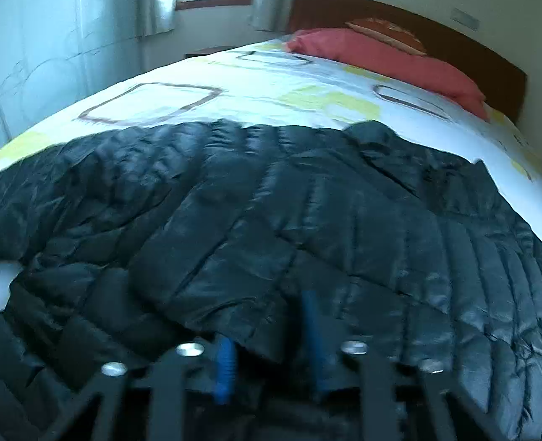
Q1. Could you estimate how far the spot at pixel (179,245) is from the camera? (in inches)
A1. 5.4 in

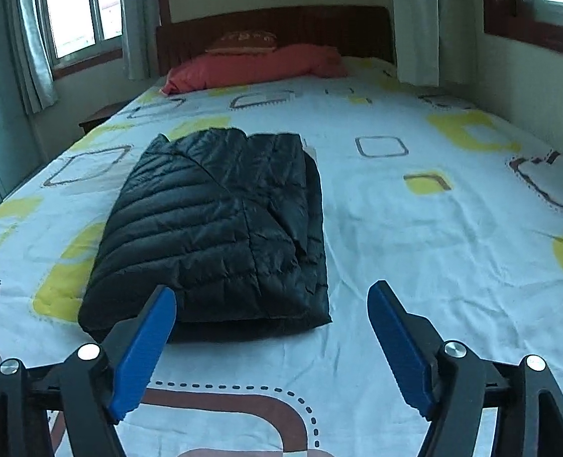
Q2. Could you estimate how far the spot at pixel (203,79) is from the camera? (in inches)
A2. 51.6 in

